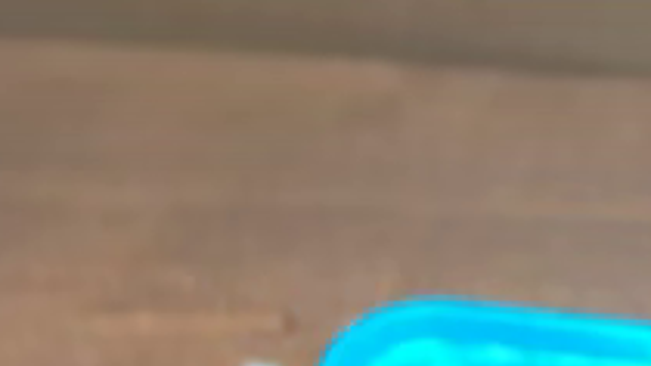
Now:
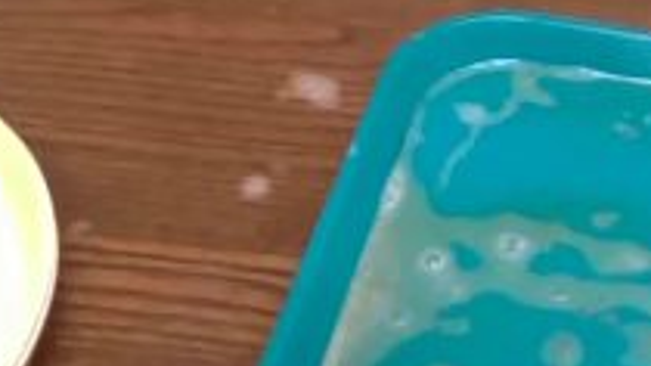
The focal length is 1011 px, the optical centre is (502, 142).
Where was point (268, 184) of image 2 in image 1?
out of view
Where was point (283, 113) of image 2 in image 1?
out of view
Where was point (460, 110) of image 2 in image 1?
out of view
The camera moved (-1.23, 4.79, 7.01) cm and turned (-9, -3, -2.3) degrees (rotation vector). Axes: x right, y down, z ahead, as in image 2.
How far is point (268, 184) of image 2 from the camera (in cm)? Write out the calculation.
Match in image 1: out of view, so can't triangulate
Depth by eye ≈ 32.7 cm
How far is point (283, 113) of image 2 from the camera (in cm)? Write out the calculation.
Match in image 1: out of view, so can't triangulate
Depth by eye ≈ 35.4 cm
